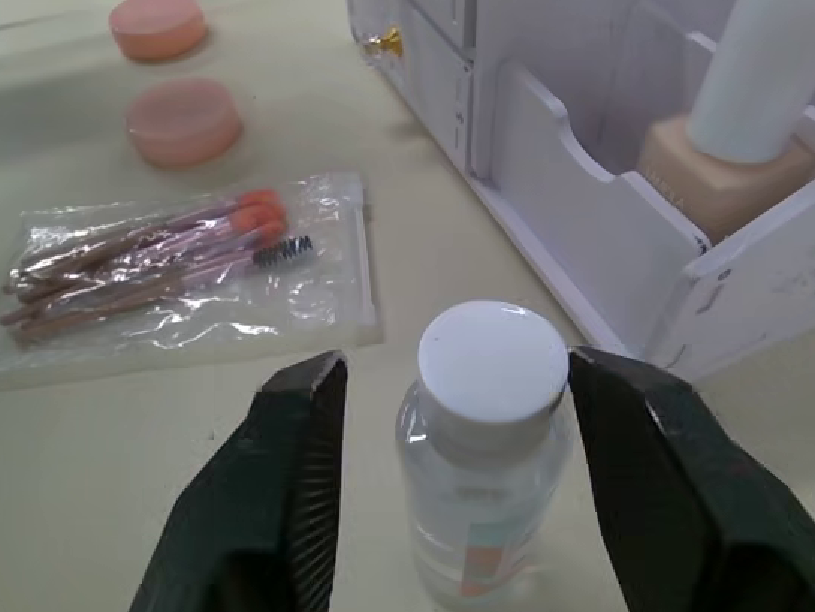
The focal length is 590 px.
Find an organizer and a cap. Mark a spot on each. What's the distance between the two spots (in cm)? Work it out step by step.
Organizer: pixel (579, 59), depth: about 21.4 cm
Cap: pixel (492, 361), depth: about 9.3 cm
Gap in the image plane: about 11.3 cm
Depth gap = 21.4 - 9.3 = 12.1 cm
Distance = sqrt(gap in the image plane^2 + depth gap^2) = sqrt(11.3^2 + 12.1^2) = 16.6 cm
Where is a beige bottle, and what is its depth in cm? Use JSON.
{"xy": [729, 162], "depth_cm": 15.4}
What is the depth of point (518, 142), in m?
0.216
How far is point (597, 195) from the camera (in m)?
0.180
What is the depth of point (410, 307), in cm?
22.9
